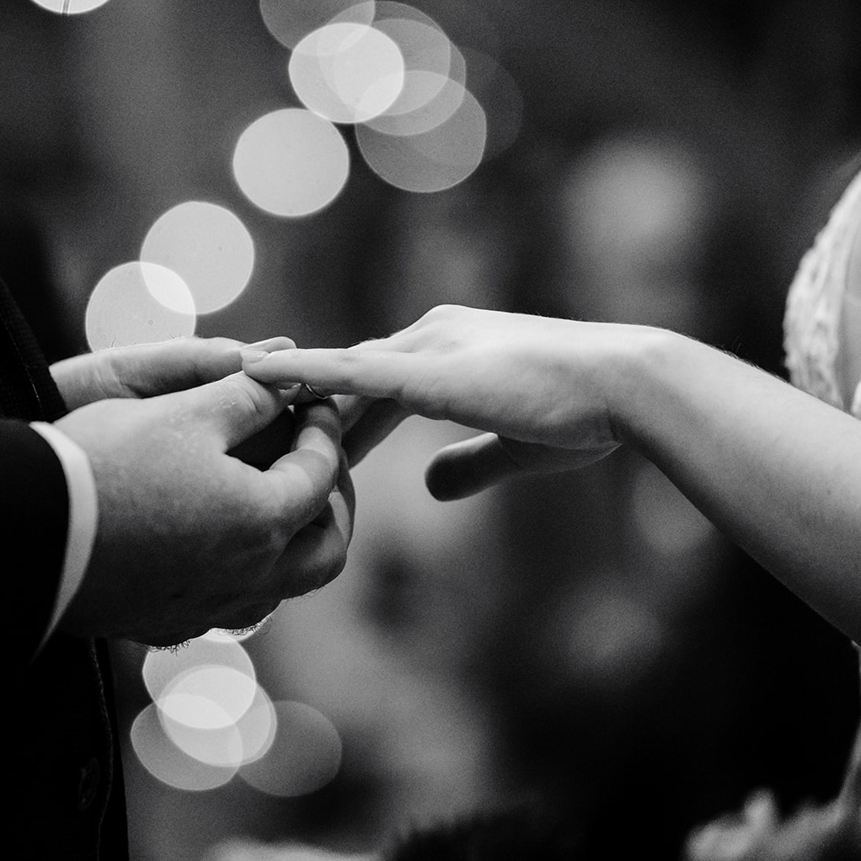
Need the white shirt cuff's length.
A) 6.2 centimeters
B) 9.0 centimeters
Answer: B) 9.0 centimeters
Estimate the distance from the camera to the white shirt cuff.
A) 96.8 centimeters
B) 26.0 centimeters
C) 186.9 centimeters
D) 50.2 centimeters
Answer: D) 50.2 centimeters
